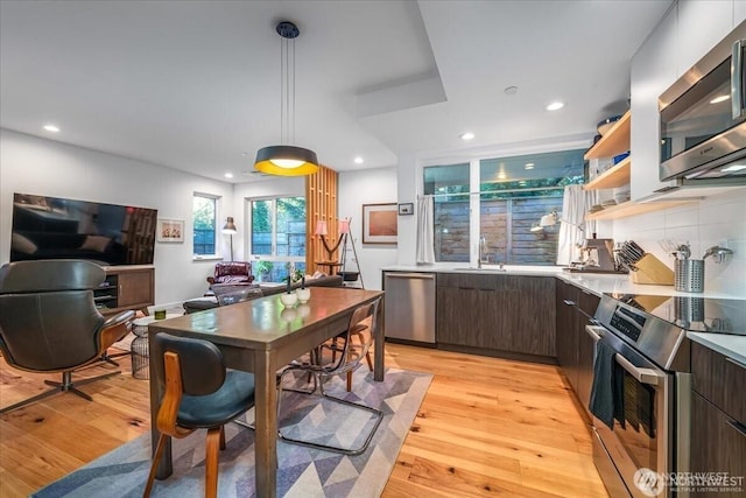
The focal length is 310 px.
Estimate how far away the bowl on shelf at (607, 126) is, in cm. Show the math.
Edge pixels: (598, 135), (619, 115)
Actual size: about 24.5 cm
Size in the image = sqrt((619 - 598)^2 + (135 - 115)^2) = 29 px
Distance from the camera = focal length * actual size / size in the image = 310 * 24.5 / 29 = 261.9 cm
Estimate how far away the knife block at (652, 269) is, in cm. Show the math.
Edge pixels: (629, 273), (674, 273)
Actual size: about 30.2 cm
Size in the image = 674 - 629 = 45 px
Distance from the camera = focal length * actual size / size in the image = 310 * 30.2 / 45 = 208.0 cm
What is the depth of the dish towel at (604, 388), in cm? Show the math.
Edge pixels: (605, 339), (606, 425)
Actual size: about 37.4 cm
Size in the image = sqrt((606 - 605)^2 + (425 - 339)^2) = 86 px
Distance from the camera = focal length * actual size / size in the image = 310 * 37.4 / 86 = 134.8 cm
